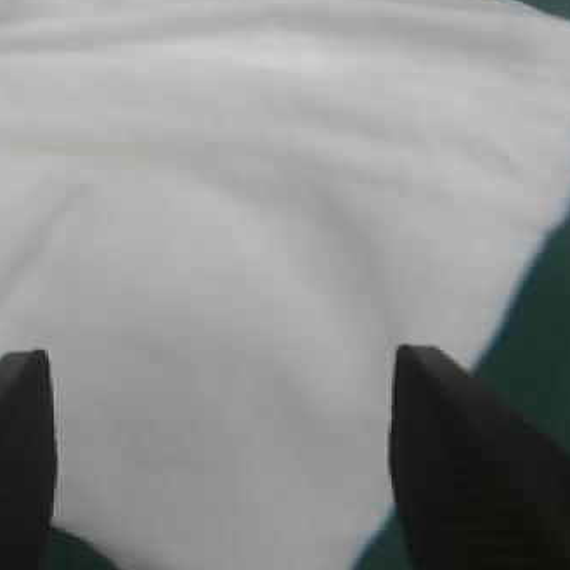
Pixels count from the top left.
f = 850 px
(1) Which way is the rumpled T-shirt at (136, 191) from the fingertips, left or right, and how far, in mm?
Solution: 20 mm left.
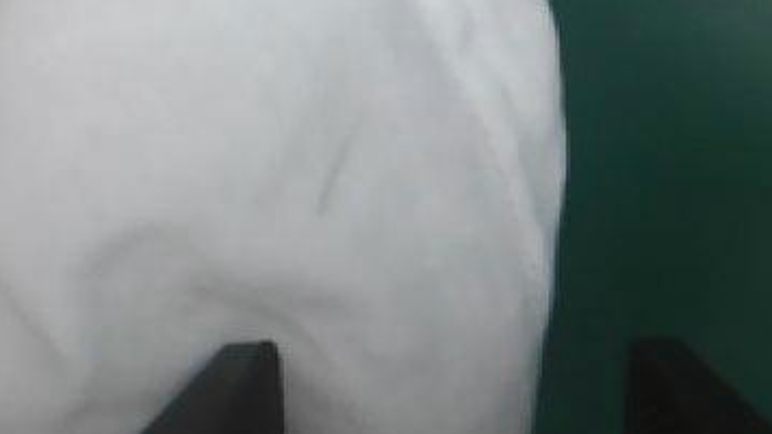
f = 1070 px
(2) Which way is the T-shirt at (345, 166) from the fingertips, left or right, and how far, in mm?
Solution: 11 mm left.
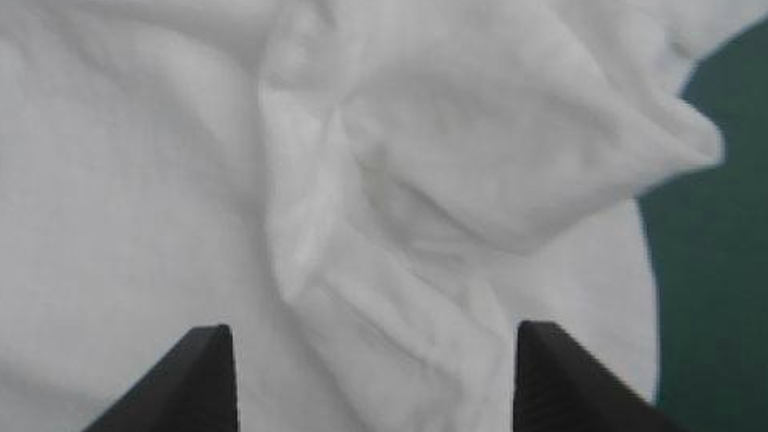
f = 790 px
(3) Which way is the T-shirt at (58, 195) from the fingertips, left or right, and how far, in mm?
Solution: 98 mm left.
